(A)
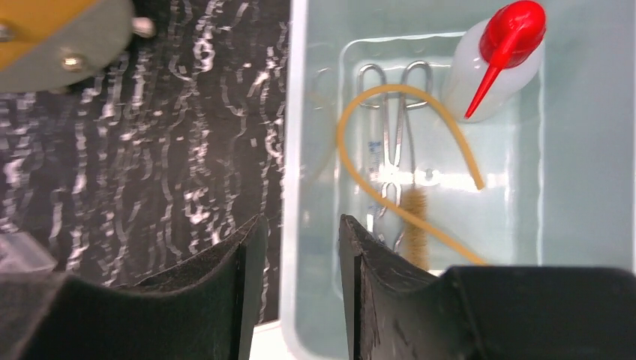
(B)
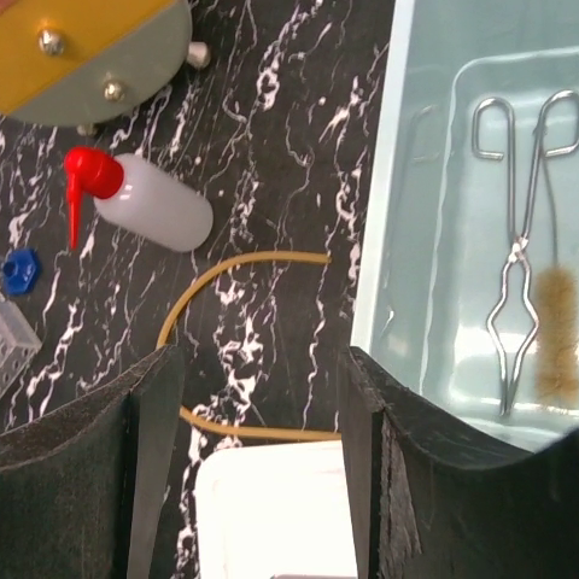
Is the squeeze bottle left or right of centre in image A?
Right
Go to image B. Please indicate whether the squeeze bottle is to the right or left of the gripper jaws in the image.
Left
